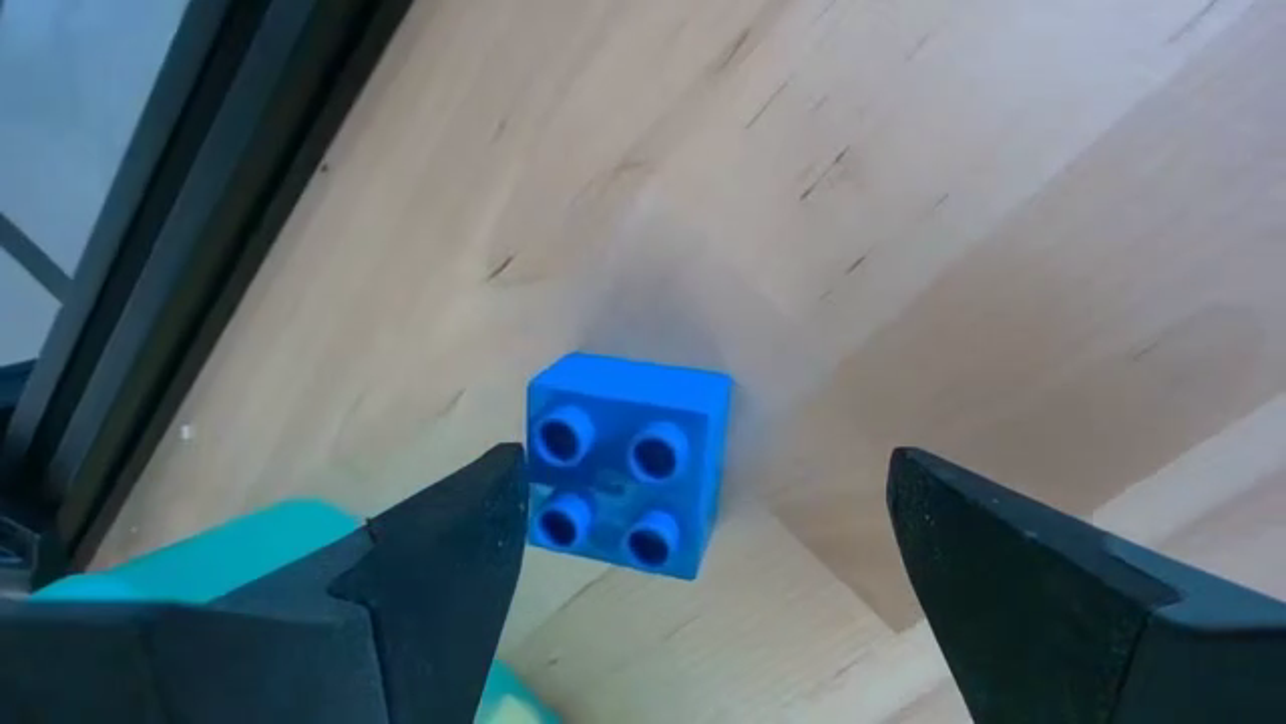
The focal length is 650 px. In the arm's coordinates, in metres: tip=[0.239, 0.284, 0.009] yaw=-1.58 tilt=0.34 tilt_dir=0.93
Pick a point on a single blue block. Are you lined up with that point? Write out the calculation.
Single blue block: pixel (625, 489)
Spot straight below the gripper: (708, 481)
Offset right in the image ≈ -0.011 m
Offset up in the image ≈ 0.001 m
Image right, in the arm's axes = (cos(yaw), sin(yaw)) = (cos(-1.58), sin(-1.58)) = (-0.009, -1.000)
Image up, in the arm's axes = (-sin(yaw), cos(yaw)) = (1.000, -0.009)
Move = offset right × image right + offset up × image up = -0.011 × (-0.009, -1.000) + 0.001 × (1.000, -0.009) = (0.001, 0.011) m
Target = tip + move = (0.239, 0.284) + (0.001, 0.011) = (0.240, 0.295) m
Length of the move = √(0.001² + 0.011²) = 0.011 m
Lined up (within 0.02 m)? 0.011 < 0.02, so yes
